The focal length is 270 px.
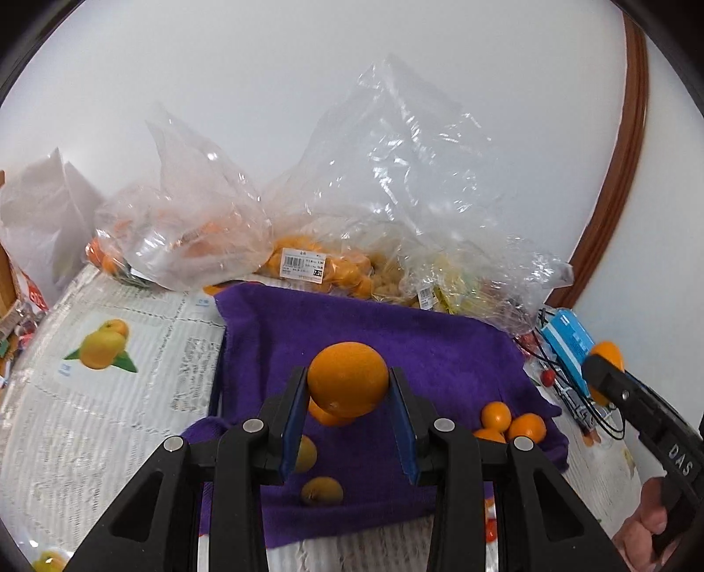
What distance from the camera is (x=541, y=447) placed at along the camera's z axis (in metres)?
0.201

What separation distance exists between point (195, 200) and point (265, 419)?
0.203m

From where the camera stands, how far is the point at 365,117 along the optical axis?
17.6 centimetres

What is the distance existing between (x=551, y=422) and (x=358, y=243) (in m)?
0.318

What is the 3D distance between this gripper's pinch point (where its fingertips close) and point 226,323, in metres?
0.118

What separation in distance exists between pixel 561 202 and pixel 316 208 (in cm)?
57.0

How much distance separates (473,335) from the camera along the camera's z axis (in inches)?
12.94

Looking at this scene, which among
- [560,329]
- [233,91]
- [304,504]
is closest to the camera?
[304,504]

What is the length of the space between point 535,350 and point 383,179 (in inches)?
14.22

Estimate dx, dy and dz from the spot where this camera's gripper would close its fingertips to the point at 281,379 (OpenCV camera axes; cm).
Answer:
(-5.6, 2.8, 8.9)

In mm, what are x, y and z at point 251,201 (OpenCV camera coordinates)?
(-78, -84, 198)

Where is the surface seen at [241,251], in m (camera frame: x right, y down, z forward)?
(-0.091, -0.047, 0.218)

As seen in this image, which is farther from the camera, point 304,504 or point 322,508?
point 304,504

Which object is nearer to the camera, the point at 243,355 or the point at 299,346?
the point at 243,355

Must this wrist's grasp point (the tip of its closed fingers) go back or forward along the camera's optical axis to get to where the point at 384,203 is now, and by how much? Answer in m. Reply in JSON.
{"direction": "forward", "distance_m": 0.034}

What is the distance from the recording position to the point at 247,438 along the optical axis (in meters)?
0.070

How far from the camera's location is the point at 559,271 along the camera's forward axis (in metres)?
0.203

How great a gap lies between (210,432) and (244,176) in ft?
0.632

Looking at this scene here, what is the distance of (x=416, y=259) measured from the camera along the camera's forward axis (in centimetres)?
31.1

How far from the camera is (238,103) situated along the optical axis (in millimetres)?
280

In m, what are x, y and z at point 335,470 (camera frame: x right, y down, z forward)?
(-0.008, 0.119, 0.169)

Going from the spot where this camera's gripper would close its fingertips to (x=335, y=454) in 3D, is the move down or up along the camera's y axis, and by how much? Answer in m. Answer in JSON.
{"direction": "down", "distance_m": 0.076}

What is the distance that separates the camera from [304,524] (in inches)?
4.36

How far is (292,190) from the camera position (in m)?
0.222

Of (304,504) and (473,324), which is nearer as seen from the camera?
(304,504)

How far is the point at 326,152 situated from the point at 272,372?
0.636 feet

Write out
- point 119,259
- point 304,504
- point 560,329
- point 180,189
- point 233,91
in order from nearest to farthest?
point 304,504 → point 180,189 → point 119,259 → point 233,91 → point 560,329
